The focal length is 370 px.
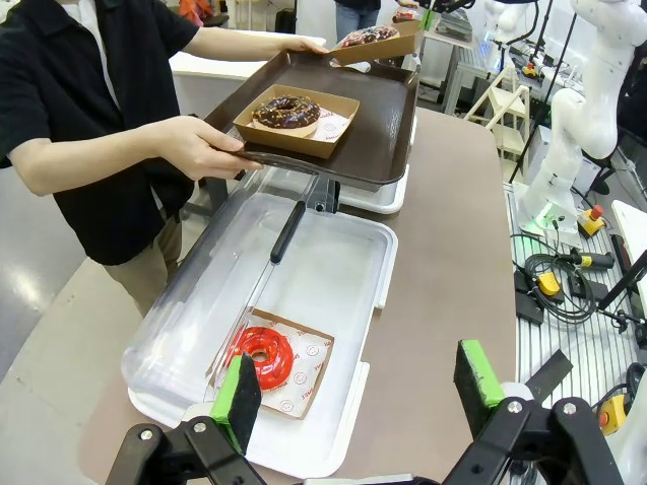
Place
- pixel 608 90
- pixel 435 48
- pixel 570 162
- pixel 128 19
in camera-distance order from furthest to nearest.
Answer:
pixel 435 48 → pixel 570 162 → pixel 608 90 → pixel 128 19

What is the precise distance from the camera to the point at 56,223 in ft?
5.93

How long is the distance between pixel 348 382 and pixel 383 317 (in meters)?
0.13

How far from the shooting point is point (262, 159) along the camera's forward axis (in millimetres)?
476

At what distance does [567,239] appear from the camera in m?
0.94

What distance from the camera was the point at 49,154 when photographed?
38.9 cm

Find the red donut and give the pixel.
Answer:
(261, 355)

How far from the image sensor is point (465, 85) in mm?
2653

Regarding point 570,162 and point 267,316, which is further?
point 570,162

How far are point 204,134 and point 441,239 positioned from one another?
0.49m

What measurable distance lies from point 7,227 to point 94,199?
6.510 ft

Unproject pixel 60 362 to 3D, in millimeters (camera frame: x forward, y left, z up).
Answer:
(1267, 1162, -528)

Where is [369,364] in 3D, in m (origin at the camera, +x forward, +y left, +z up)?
(0.492, -0.064, -0.171)

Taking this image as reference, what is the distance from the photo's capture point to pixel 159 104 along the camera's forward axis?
619mm

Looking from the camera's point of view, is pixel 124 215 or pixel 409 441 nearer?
pixel 409 441

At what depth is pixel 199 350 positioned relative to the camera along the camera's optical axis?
497 mm

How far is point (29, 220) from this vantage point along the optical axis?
1.80 meters

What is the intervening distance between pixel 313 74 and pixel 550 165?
0.69 metres
